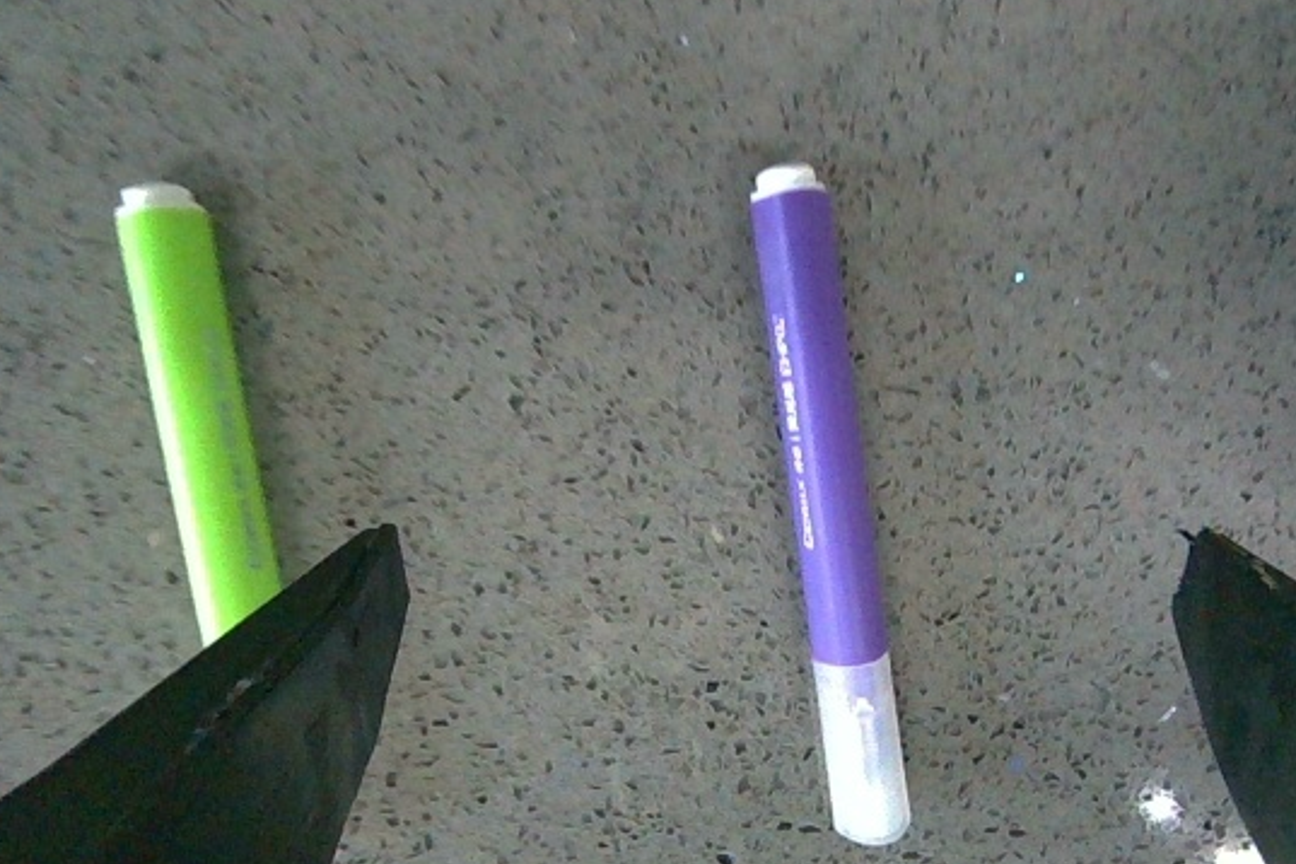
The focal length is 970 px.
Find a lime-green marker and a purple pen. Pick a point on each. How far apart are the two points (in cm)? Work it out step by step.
Lime-green marker: pixel (162, 225), depth ≈ 17.7 cm
Purple pen: pixel (790, 206), depth ≈ 18.6 cm
Difference across the image ≈ 11.7 cm
Depth difference = 18.6 - 17.7 = 0.9 cm
Straight-line distance = sqrt(difference across the image^2 + depth difference^2) = sqrt(11.7^2 + 0.9^2) = 11.7 cm
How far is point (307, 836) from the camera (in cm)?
8.1
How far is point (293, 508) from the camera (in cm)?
18.9
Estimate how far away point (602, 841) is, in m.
0.19
